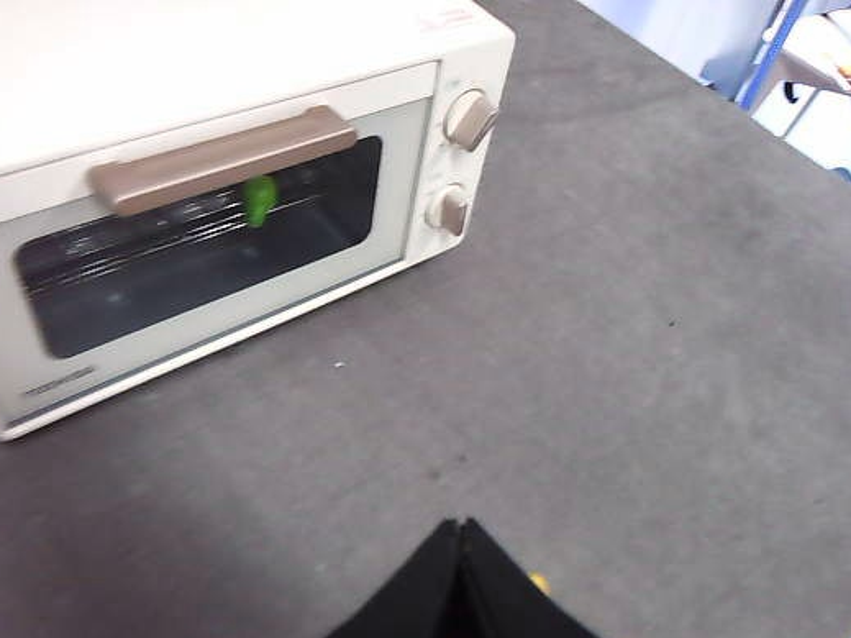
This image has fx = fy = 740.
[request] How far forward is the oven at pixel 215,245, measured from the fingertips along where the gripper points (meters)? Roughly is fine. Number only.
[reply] 0.34
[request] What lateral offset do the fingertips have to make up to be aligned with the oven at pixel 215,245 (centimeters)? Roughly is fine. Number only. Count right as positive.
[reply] -14
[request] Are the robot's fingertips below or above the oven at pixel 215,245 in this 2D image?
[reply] below
